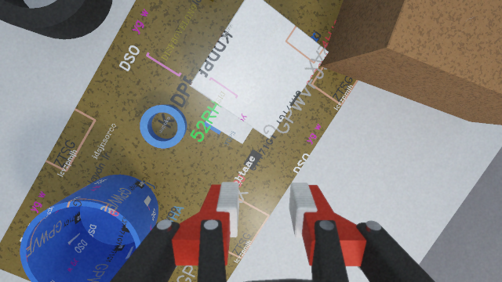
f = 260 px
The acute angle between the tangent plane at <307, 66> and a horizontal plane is 0°.
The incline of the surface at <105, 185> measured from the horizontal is 87°.
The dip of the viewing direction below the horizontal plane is 78°.
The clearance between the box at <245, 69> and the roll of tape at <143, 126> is 32 millimetres.
